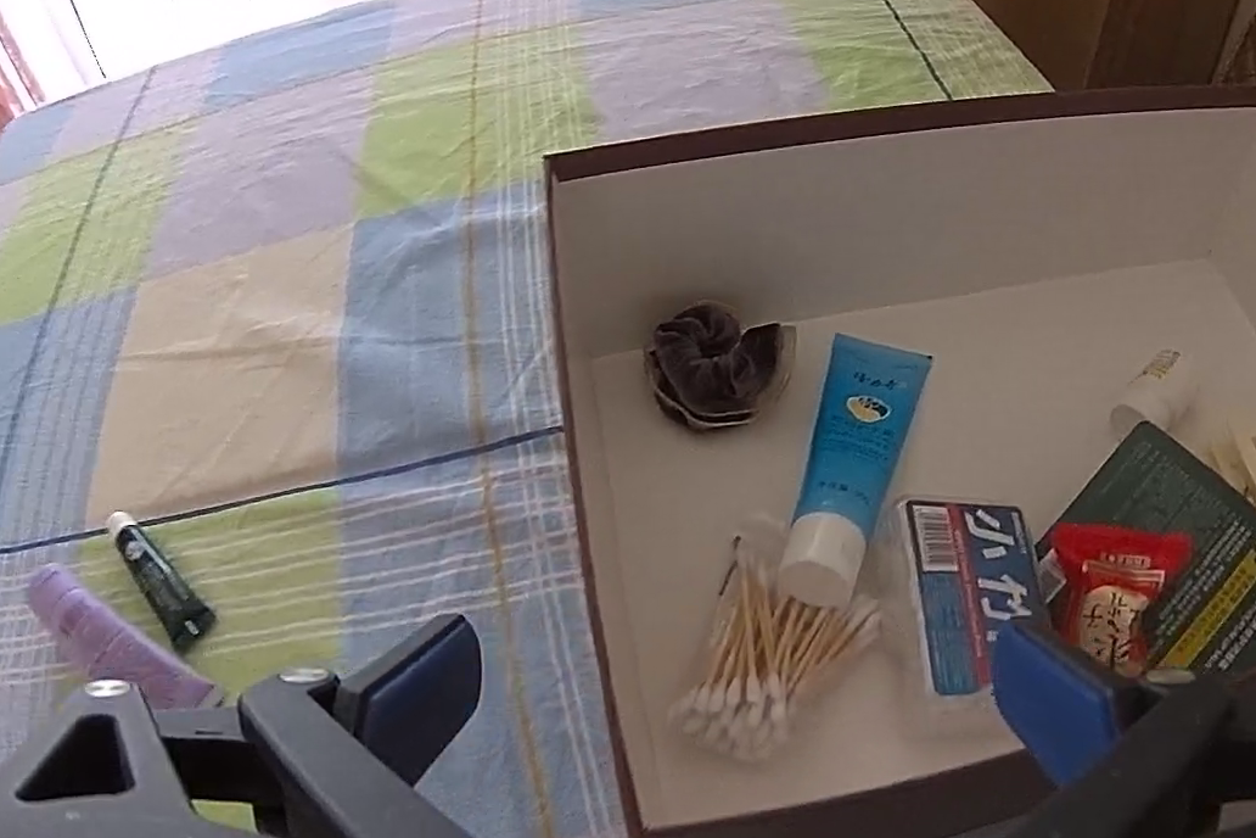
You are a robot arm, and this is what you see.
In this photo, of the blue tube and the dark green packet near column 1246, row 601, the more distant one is the blue tube.
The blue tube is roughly 3.3cm across.
